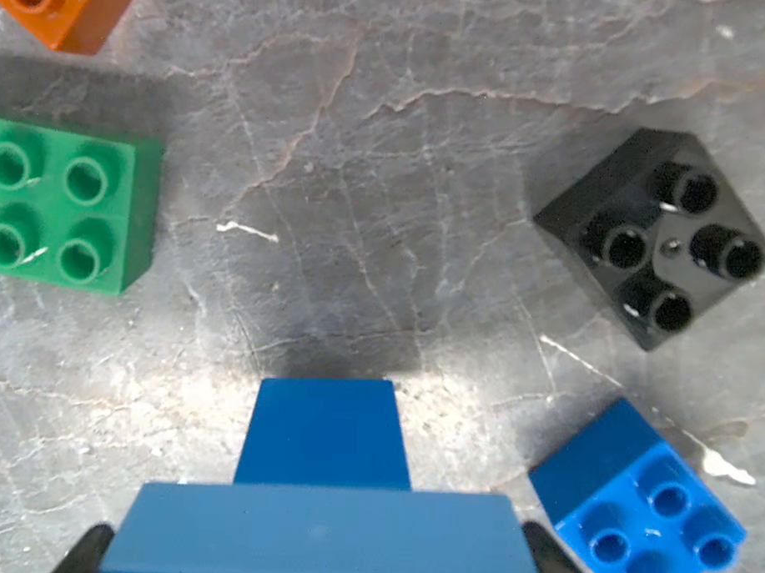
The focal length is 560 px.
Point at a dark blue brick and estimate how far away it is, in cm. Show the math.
Location: (324, 435)
Endpoints: (248, 430), (402, 435)
Size in the image = √((402 - 248)² + (435 - 430)²) = 154 px
Physical size ≈ 3.2 cm
Distance = focal length × physical size / size in the image = 560 × 3.2 / 154 = 11.6 cm
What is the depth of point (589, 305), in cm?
13.8
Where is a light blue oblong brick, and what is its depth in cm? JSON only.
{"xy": [320, 538], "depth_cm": 8.3}
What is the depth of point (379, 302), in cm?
14.1
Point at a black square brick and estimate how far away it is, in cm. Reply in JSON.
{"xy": [659, 241], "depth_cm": 11.5}
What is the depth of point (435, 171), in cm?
13.3
